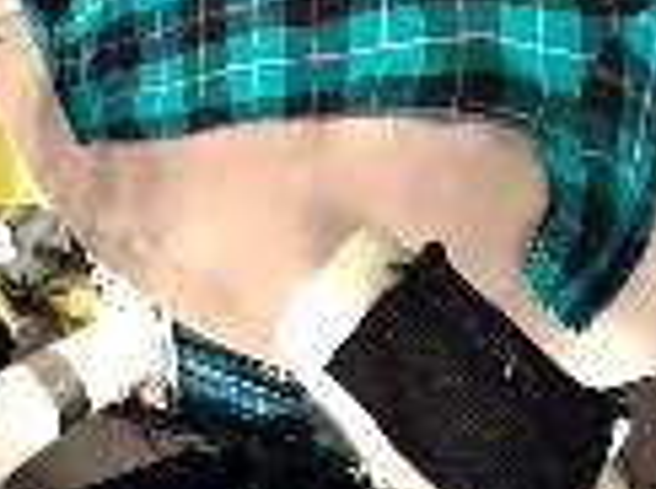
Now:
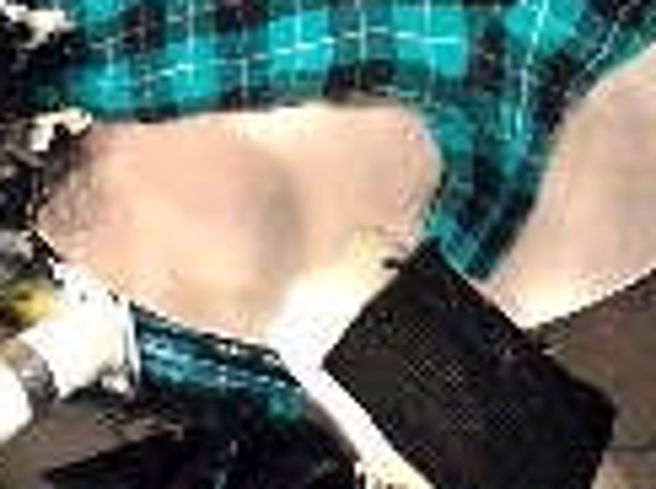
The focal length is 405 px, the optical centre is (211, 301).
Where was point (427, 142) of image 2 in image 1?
[534, 169]
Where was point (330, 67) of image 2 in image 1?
[424, 73]
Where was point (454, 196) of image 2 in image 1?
[560, 233]
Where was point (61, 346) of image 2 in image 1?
[97, 358]
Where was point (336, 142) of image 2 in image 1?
[430, 163]
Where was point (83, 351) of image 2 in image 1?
[119, 365]
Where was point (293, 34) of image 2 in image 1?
[379, 33]
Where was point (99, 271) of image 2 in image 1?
[135, 279]
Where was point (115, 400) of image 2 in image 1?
[151, 416]
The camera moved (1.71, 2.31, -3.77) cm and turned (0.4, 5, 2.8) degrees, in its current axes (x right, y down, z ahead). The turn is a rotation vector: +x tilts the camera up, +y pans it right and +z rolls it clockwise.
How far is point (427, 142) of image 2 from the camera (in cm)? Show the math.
Match in image 1: (534, 169)
Lens distortion: too large to triangulate
Estimated depth ≈ 22.7 cm
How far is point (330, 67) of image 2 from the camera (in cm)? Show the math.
Match in image 1: (424, 73)
Lens distortion: too large to triangulate
Estimated depth ≈ 22.8 cm
